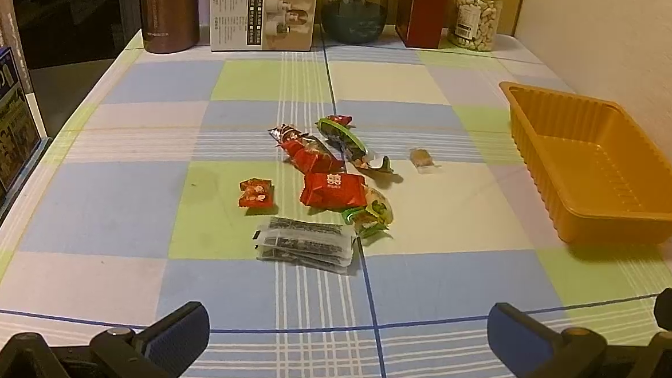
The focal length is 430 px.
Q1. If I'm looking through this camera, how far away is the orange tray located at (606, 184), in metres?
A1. 0.493

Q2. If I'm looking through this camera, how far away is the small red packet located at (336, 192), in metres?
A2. 0.412

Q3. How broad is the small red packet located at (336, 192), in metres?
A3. 0.036

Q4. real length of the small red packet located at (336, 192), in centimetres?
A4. 6.1

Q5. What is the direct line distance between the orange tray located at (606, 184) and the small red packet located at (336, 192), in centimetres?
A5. 36.3

